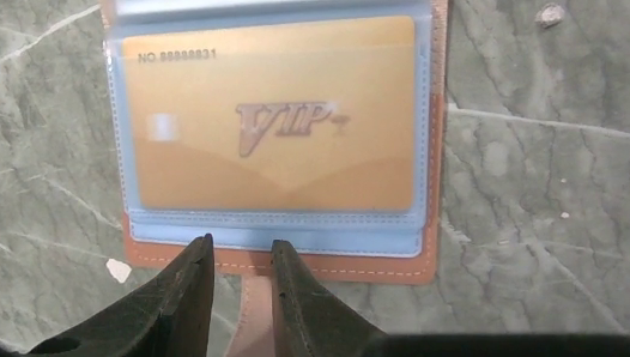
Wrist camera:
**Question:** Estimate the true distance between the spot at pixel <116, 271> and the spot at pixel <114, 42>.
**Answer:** 8.3 centimeters

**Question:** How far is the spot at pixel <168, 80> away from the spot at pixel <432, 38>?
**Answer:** 7.8 centimeters

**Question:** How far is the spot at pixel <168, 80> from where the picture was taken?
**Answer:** 15.5 centimeters

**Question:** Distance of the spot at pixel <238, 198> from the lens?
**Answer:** 16.1 centimeters

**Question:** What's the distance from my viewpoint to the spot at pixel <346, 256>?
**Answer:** 16.5 centimeters

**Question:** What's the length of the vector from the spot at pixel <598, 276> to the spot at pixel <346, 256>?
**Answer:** 7.3 centimeters

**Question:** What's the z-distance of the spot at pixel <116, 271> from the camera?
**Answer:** 18.6 centimeters

